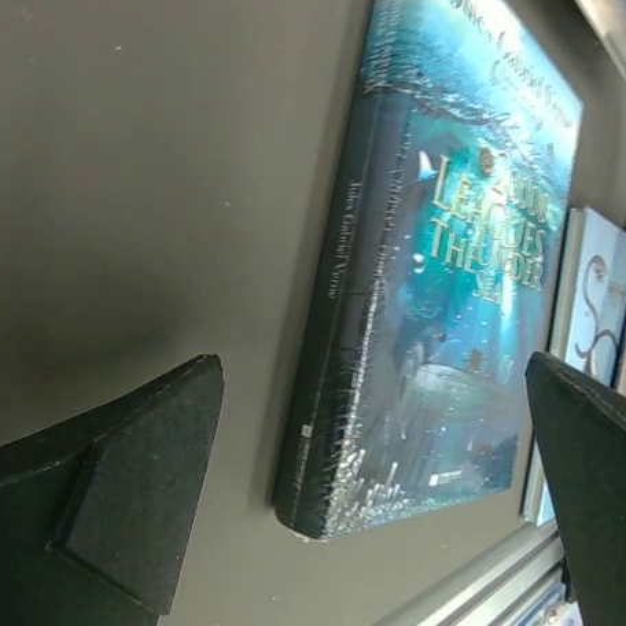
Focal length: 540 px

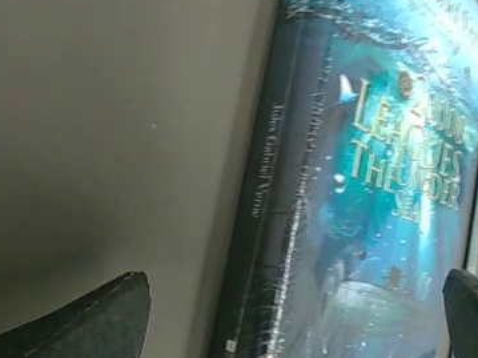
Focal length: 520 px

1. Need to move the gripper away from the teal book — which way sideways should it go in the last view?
left
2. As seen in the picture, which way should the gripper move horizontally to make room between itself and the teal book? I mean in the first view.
left
